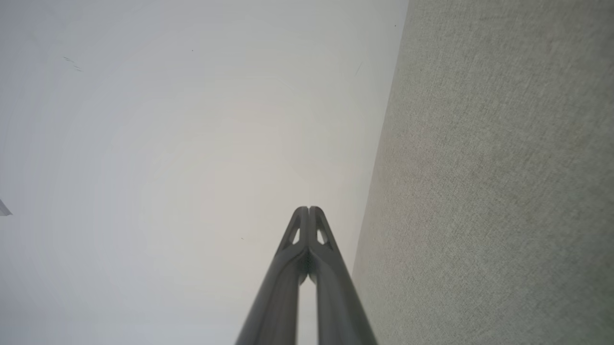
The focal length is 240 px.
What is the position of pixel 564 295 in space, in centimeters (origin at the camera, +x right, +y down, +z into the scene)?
(12.5, 5.1, 10.7)

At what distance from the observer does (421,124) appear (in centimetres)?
22.5

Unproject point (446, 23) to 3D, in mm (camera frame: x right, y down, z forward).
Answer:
(115, -138, 189)

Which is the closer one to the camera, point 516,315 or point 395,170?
point 516,315

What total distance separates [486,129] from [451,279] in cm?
11.4

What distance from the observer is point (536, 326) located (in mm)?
120

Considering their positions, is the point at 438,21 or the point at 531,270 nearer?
the point at 531,270

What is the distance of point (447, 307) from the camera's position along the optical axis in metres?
0.189

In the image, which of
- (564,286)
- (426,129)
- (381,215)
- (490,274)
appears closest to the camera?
(564,286)

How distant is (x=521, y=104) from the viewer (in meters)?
0.127

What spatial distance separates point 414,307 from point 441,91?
206mm

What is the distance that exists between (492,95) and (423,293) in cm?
17.5

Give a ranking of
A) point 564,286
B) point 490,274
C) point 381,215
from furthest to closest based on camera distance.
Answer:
point 381,215, point 490,274, point 564,286

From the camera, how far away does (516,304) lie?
0.432 ft

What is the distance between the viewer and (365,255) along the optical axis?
0.397m

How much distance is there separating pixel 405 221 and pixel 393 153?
0.085m

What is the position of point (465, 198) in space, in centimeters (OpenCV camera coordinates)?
(11.5, 0.5, 16.9)

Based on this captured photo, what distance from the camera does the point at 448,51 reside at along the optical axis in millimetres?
186

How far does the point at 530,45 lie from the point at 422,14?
144mm

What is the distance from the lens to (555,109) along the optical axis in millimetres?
110

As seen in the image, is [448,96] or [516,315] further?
[448,96]

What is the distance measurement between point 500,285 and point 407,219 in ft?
0.367

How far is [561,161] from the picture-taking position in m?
0.108
